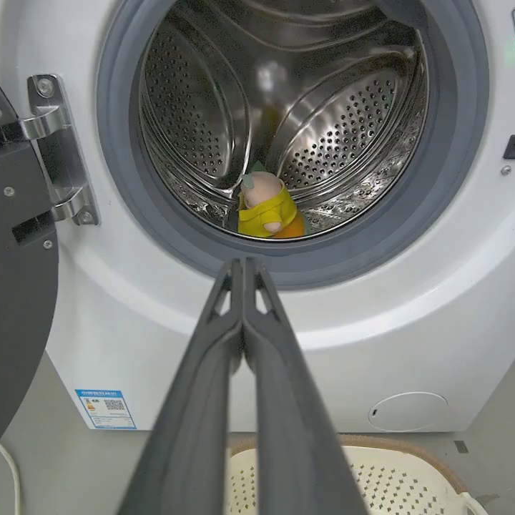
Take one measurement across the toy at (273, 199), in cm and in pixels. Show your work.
Real size ≈ 8.4 cm
Endpoints: (239, 198), (293, 201)
Apparent size = √((293 − 239)² + (201 − 198)²) = 54 px
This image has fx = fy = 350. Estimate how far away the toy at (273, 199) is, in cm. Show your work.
Distance from the camera = focal length × real size / apparent size = 350 × 8.4 / 54 = 54.4 cm
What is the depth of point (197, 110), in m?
0.676
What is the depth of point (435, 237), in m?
0.363
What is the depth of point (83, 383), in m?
0.494
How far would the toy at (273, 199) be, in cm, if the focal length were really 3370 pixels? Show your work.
Distance from the camera = focal length × real size / apparent size = 3370 × 8.4 / 54 = 524.2 cm
